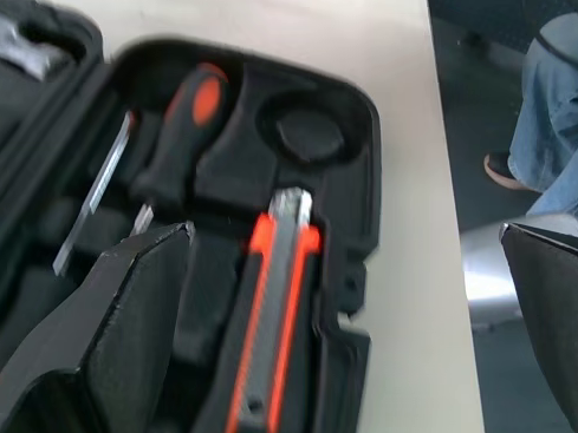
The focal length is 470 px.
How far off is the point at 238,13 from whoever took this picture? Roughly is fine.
31 centimeters.
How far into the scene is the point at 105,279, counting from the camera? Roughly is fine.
7 centimeters.
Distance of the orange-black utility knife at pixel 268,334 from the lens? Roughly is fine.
17 centimeters.
